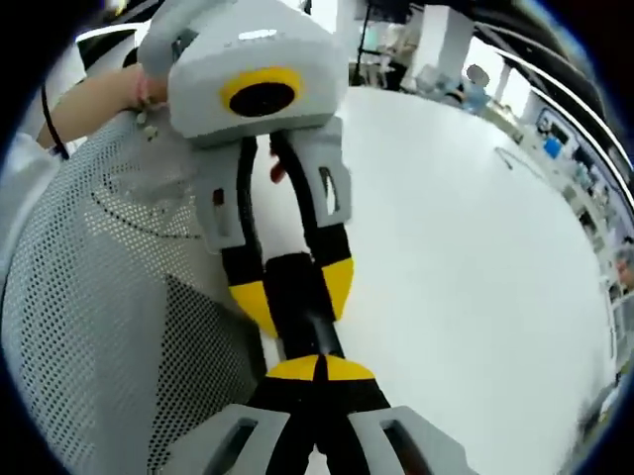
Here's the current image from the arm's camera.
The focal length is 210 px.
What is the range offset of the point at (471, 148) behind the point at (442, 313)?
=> 19.7 cm
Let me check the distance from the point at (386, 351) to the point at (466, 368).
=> 7.9 cm
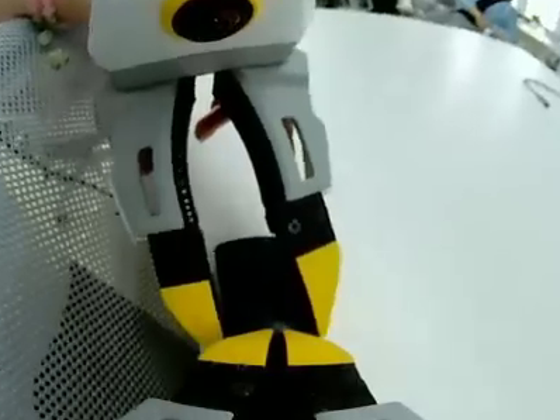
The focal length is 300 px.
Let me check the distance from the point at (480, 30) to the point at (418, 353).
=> 239.2 cm
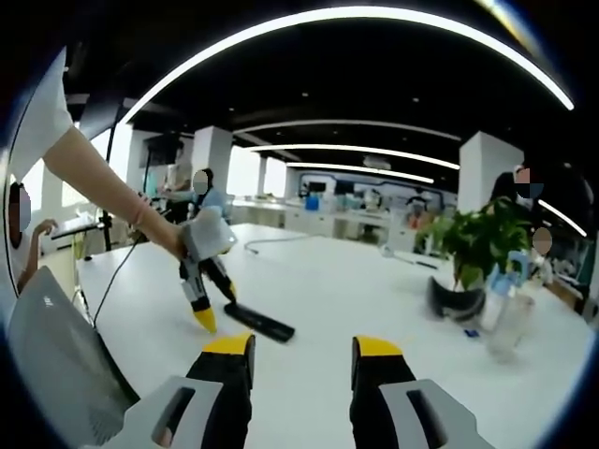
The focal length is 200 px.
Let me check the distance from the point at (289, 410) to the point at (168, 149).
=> 200.7 cm
